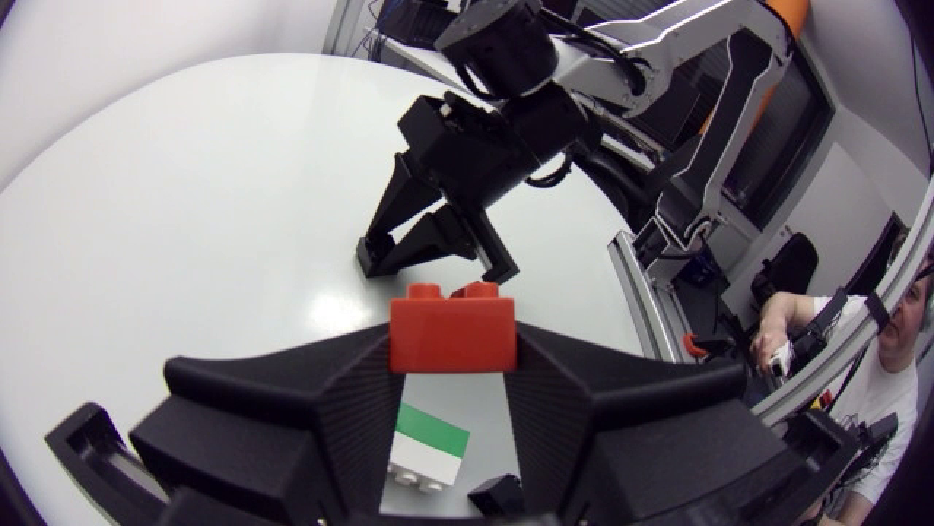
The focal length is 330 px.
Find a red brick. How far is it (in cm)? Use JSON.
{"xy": [453, 333], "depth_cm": 8.2}
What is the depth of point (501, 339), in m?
0.081
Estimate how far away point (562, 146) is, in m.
0.214
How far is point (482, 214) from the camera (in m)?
0.232
